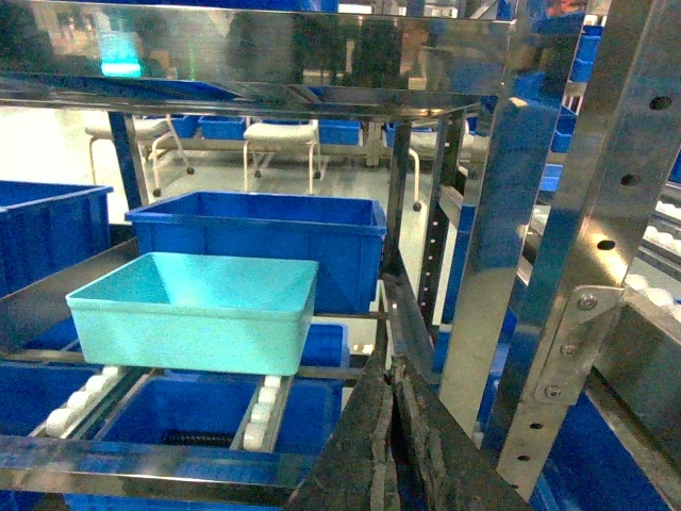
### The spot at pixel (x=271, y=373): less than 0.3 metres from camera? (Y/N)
N

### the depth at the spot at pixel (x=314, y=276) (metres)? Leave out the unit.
0.718

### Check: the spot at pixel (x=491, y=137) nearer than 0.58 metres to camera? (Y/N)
Y

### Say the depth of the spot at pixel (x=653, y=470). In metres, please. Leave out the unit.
0.302

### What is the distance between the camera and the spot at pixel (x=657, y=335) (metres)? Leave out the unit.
0.306

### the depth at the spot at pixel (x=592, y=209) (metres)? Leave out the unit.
0.301

